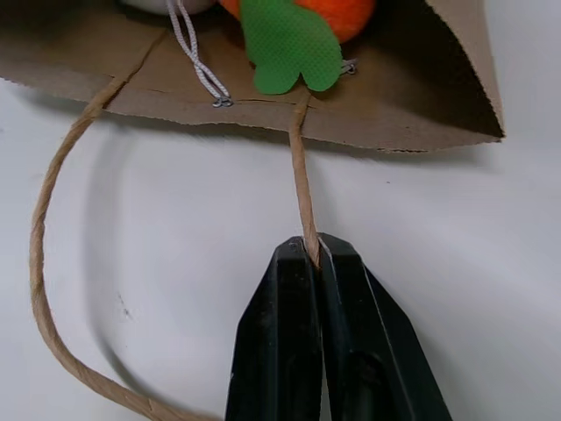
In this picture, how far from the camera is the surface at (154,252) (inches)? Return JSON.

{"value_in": 4.3}

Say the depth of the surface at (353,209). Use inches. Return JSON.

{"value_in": 4.3}

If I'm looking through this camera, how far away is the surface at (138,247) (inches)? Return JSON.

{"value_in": 4.3}

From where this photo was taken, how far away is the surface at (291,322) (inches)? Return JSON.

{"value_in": 2.5}

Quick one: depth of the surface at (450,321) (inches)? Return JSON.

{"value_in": 3.8}

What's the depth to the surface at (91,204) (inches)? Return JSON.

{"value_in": 4.6}

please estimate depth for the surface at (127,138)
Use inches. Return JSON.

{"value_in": 5.0}

